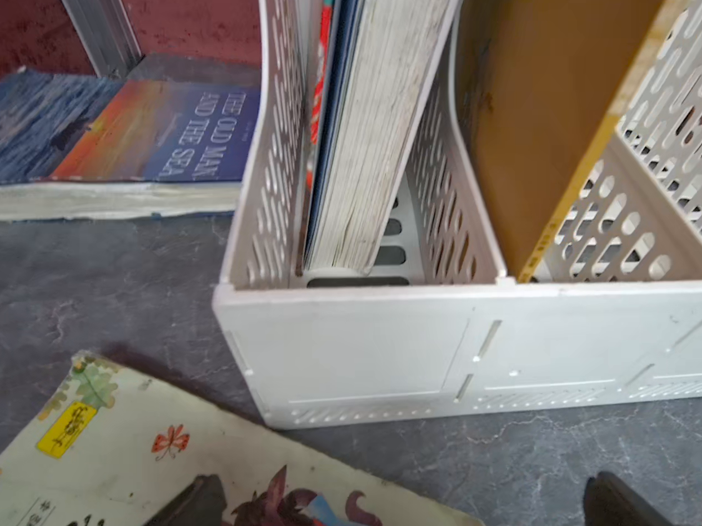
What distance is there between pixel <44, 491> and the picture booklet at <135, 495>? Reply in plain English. Somewhere around 3.3 centimetres.
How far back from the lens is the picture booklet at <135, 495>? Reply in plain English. I'd estimate 15.0 centimetres.
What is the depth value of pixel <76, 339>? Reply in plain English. I'd say 20.1 centimetres.
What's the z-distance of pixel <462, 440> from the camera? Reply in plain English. Roughly 16.3 centimetres.
